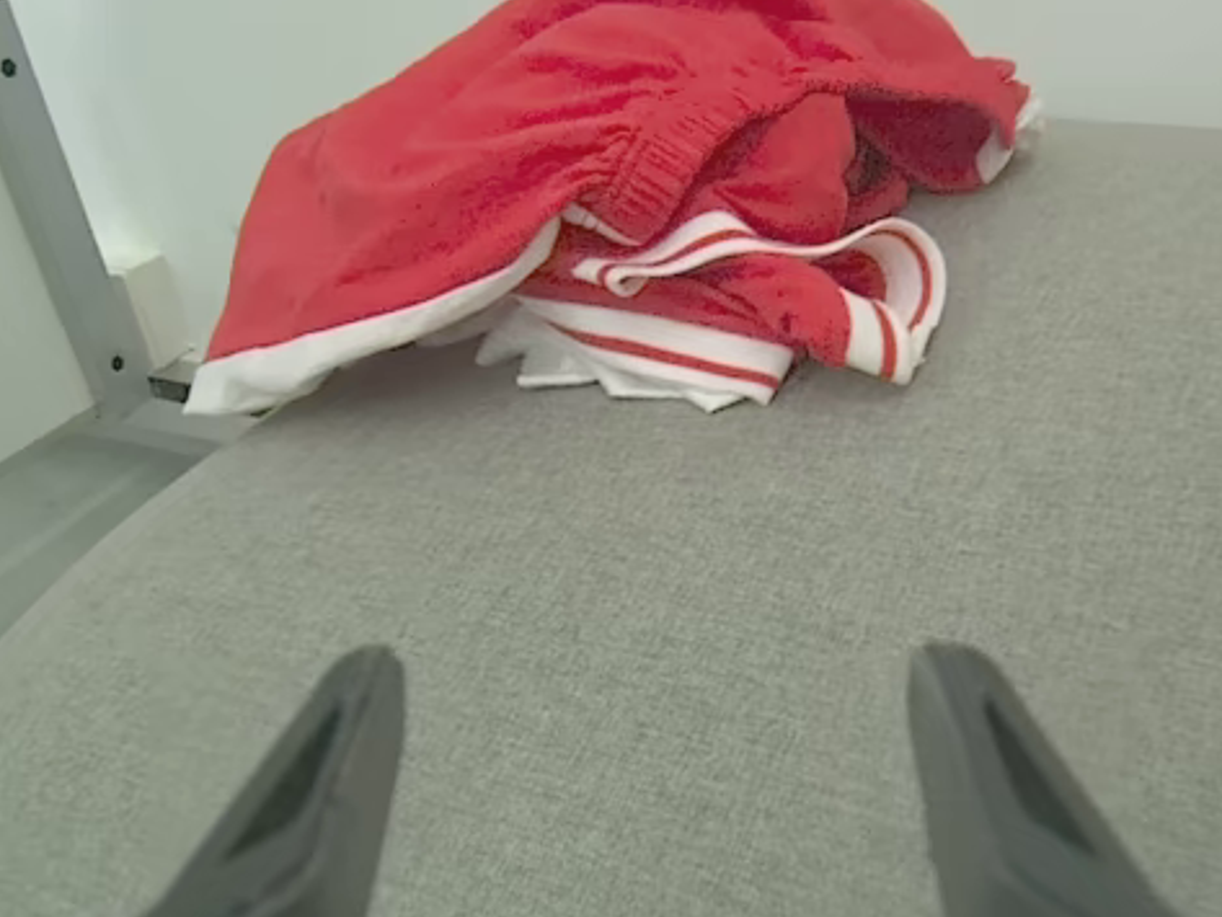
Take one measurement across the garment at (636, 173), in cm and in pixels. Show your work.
Actual size ≈ 25.4 cm
Endpoints: (262, 178), (998, 170)
Apparent size = √((998 − 262)² + (178 − 170)²) = 736 px
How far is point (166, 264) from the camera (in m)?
1.01
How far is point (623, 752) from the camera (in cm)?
25.9
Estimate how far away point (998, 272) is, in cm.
38.5
